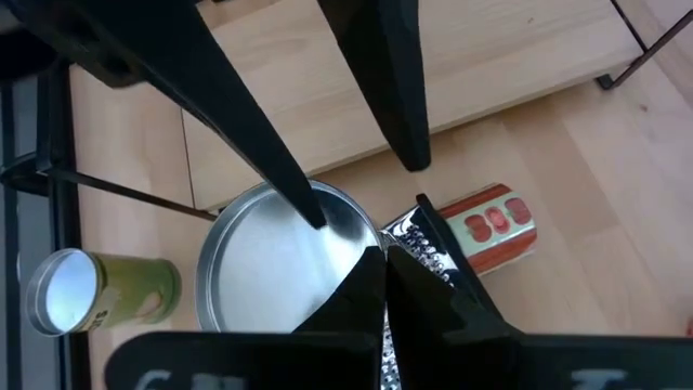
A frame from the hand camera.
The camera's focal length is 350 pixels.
Quick check: how far is the red-labelled can at pixel x=489, y=220 from the silver-topped can at pixel x=94, y=290? Roughly is fine.
=> Estimated: 30 cm.
In the real world, how wide is the red-labelled can at pixel x=489, y=220? Roughly is fine.
=> Approximately 6 cm.
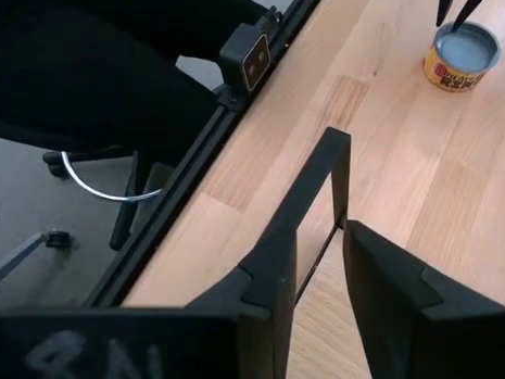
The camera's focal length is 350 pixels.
In the real world, how wide is the can? Roughly is fine.
=> Approximately 6 cm.
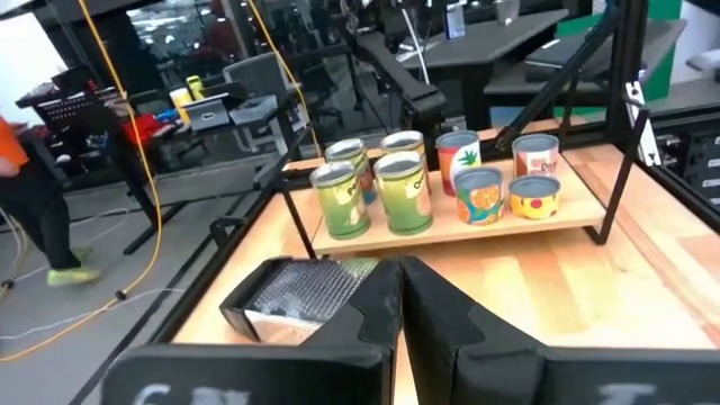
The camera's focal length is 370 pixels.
In the real world, how wide is the green can at pixel x=333, y=178? Roughly is fine.
=> Approximately 6 cm.
